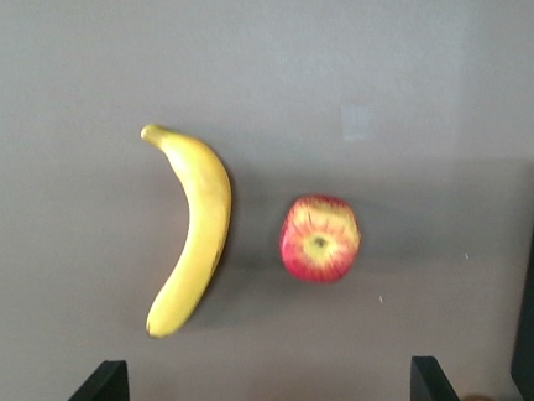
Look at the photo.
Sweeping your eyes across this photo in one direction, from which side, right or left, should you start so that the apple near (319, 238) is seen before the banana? right
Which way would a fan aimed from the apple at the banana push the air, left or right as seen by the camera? left
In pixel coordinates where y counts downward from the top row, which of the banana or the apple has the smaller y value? the banana
